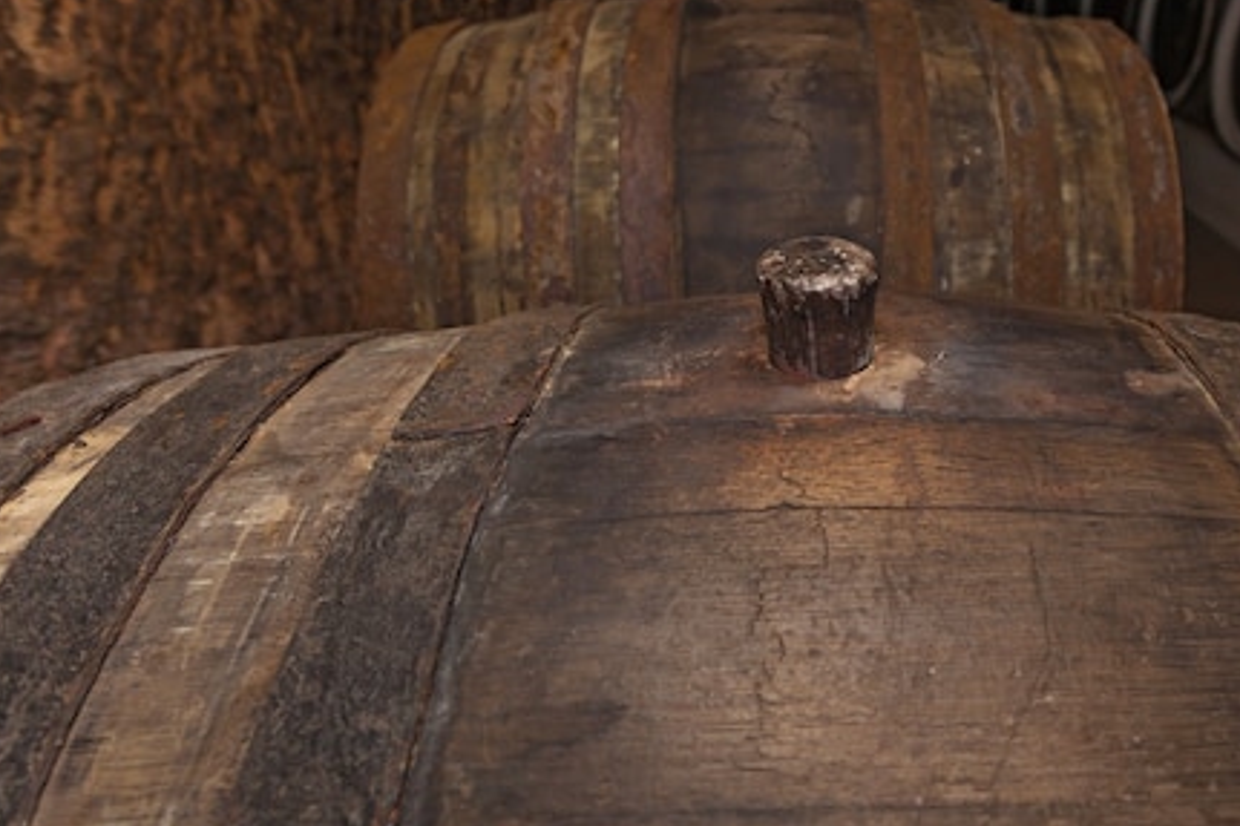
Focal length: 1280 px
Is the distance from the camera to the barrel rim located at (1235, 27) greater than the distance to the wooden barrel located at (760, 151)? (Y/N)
Y
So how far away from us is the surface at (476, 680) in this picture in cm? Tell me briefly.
71.1 cm or so.
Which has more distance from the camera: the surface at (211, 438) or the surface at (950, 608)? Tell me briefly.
The surface at (211, 438), by depth.
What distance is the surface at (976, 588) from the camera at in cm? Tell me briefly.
73.8 cm from the camera.
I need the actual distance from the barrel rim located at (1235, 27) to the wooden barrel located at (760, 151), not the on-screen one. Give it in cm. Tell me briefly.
Just about 187.9 cm.
